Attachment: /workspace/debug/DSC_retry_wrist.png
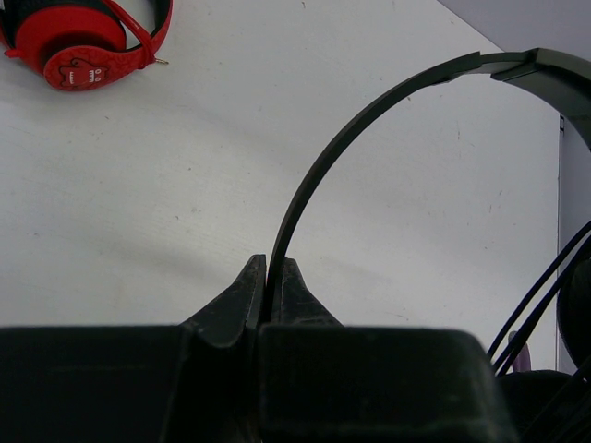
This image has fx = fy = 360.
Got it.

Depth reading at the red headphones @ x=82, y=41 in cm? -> Approximately 29.9 cm.
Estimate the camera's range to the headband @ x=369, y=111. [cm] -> Approximately 11.1 cm.
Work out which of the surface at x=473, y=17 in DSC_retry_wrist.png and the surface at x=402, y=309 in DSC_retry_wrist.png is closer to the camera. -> The surface at x=402, y=309 in DSC_retry_wrist.png.
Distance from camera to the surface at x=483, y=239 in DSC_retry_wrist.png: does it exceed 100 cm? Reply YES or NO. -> NO.
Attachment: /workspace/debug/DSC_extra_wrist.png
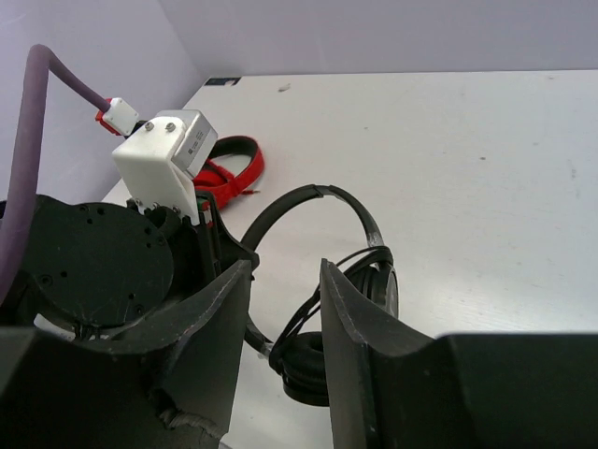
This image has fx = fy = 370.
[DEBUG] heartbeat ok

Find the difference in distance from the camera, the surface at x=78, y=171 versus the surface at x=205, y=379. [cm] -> Approximately 68.0 cm.
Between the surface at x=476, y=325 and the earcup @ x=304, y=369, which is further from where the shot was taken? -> The surface at x=476, y=325.
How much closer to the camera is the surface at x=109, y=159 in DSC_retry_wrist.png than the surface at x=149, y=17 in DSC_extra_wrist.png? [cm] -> 47.1 cm.
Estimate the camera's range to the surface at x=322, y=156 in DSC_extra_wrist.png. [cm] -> Approximately 64.4 cm.
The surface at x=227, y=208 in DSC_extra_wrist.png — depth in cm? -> Approximately 64.3 cm.
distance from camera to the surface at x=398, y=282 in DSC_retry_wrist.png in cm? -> Approximately 49.2 cm.
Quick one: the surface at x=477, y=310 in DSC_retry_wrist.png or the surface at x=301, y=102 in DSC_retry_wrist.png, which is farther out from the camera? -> The surface at x=477, y=310 in DSC_retry_wrist.png.
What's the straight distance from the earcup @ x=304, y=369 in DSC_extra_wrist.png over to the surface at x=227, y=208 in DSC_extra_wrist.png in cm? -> Approximately 43.0 cm.
